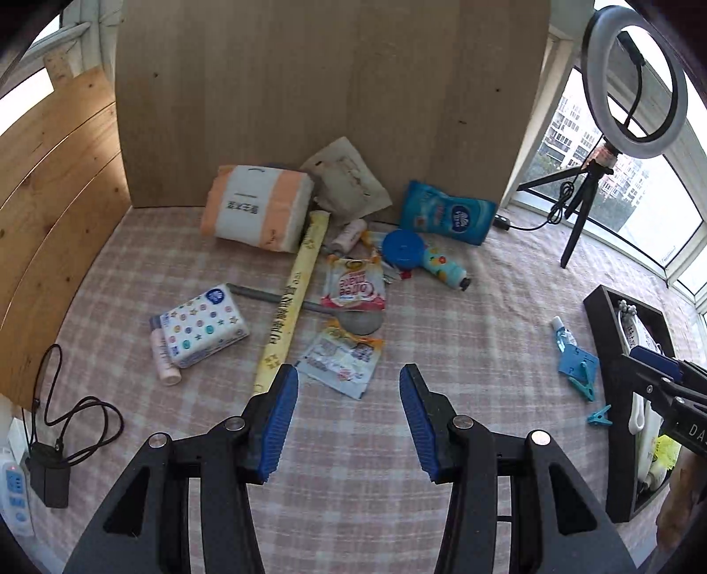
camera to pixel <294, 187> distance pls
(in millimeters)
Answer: Depth: 250 mm.
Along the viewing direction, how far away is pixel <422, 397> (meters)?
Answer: 0.091 m from the camera.
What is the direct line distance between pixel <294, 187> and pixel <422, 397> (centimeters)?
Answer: About 23.1 cm apart.
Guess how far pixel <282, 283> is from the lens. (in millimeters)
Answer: I'd say 275 mm.
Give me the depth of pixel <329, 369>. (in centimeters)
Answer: 22.7 cm or so.
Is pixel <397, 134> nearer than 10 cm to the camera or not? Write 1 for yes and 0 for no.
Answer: 0
